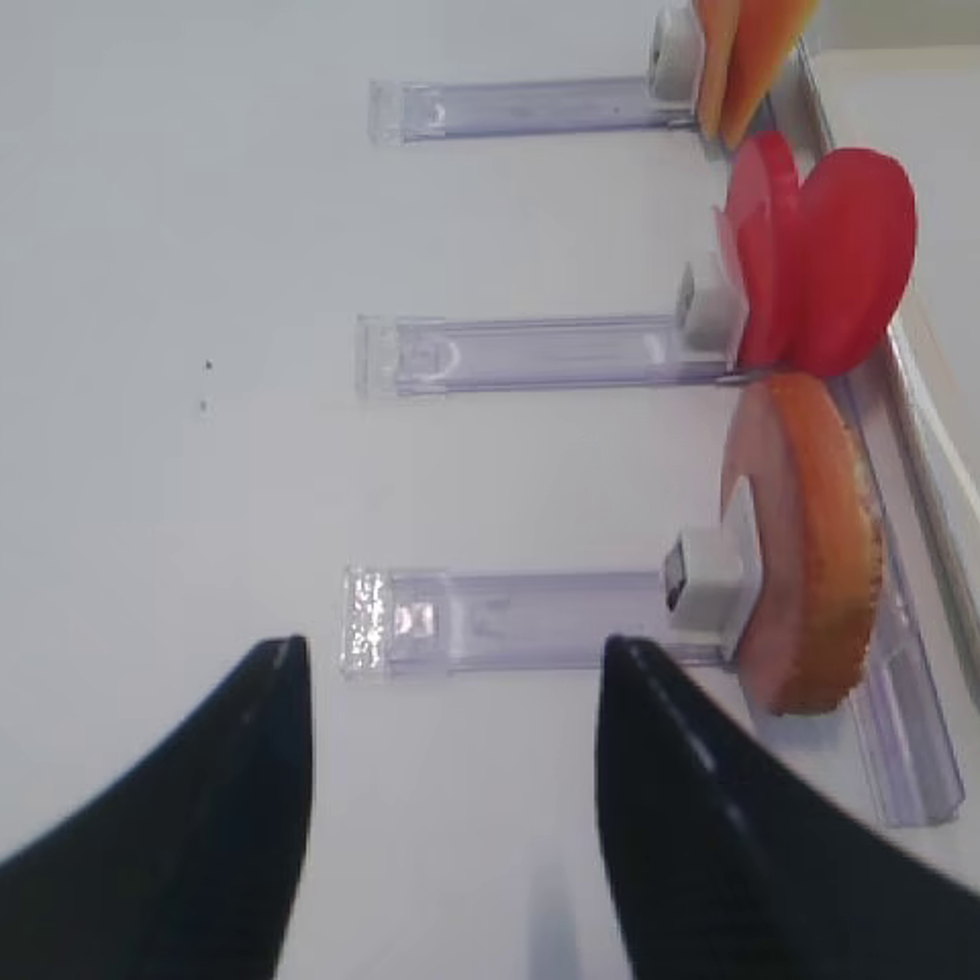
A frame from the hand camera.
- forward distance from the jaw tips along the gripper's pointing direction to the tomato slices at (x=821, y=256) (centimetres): 24.0
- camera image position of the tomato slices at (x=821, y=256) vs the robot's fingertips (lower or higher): higher
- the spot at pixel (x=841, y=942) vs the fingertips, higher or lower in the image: lower
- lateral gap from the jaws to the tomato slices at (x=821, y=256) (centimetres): right by 12.9
